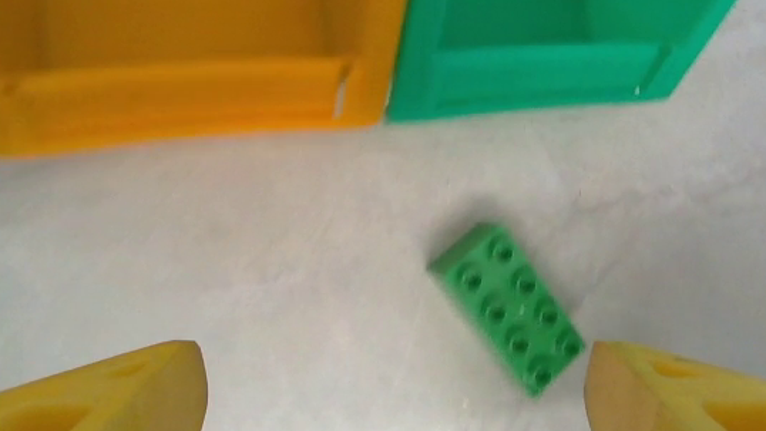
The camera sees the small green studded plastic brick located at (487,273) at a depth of 0.214 m.
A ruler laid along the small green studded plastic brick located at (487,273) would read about 0.066 m.
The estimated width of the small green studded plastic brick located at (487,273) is 0.029 m.
